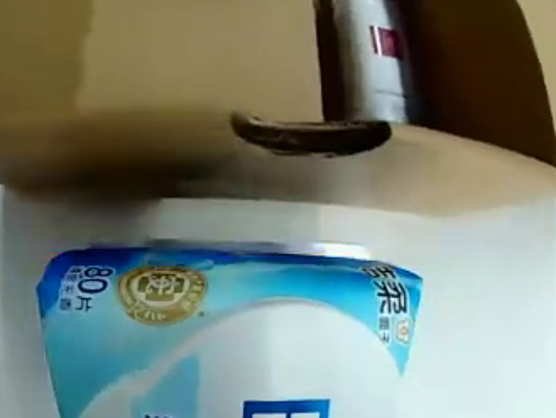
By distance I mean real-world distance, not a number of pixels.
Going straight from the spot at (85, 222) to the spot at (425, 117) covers 14.6 cm.
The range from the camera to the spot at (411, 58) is 13.8 cm.
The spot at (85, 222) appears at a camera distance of 13.3 cm.
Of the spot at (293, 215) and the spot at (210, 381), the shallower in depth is the spot at (210, 381).
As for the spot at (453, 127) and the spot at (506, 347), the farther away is the spot at (506, 347).
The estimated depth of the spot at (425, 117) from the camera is 13.5 cm.
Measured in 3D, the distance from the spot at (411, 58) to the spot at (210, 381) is 14.5 cm.
